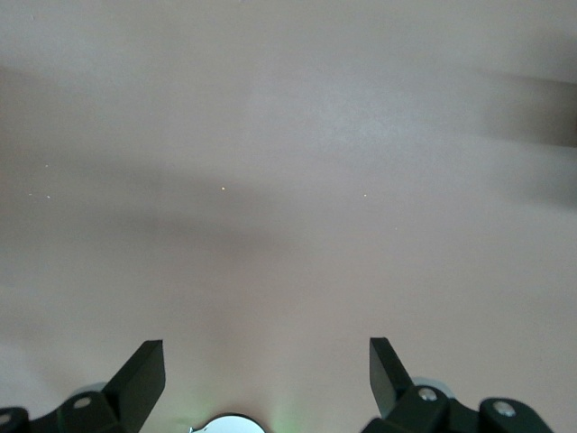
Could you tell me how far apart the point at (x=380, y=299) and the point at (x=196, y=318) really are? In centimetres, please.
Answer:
~35.0 cm.
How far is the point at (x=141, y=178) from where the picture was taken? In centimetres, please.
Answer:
~61.2 cm.
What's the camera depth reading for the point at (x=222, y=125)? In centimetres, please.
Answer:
~59.1 cm.
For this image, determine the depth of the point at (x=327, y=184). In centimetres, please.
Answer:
~60.9 cm.
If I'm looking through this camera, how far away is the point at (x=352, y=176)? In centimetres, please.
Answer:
~60.5 cm.
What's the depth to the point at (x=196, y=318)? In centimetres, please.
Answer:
~66.9 cm.
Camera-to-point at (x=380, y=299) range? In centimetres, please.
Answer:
~65.3 cm.
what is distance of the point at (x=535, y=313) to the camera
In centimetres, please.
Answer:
~65.2 cm.
